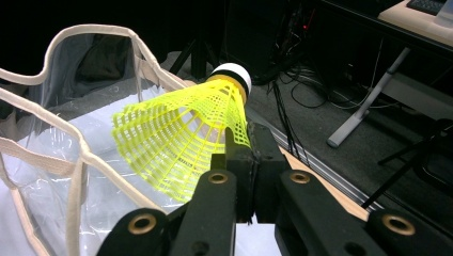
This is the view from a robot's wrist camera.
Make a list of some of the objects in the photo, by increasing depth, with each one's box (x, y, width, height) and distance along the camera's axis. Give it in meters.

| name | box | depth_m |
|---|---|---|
| clear plastic bag | [0, 25, 186, 230] | 0.345 |
| black chair | [361, 118, 92, 91] | 0.811 |
| desk | [327, 0, 126, 147] | 0.872 |

